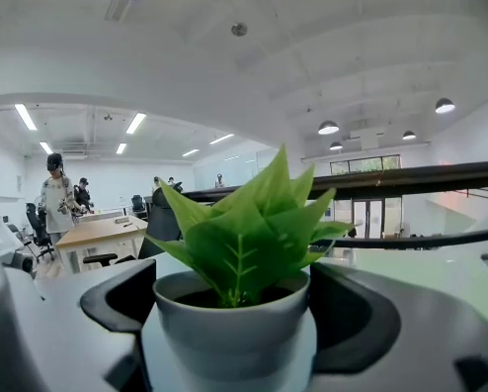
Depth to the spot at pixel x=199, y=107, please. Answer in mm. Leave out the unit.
2212
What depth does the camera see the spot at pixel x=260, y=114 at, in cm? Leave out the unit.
361.6
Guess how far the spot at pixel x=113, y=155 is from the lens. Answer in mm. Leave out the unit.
4757
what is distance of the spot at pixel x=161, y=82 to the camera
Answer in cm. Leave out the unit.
160.3
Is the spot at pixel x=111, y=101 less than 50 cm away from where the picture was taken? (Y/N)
N
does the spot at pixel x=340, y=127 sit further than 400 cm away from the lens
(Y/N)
Y
